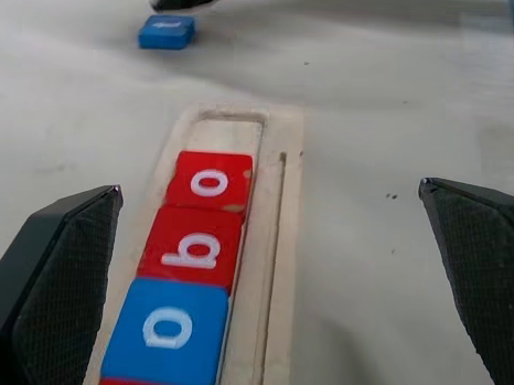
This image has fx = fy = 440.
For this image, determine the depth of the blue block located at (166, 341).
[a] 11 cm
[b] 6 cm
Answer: a
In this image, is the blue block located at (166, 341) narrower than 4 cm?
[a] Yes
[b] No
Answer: a
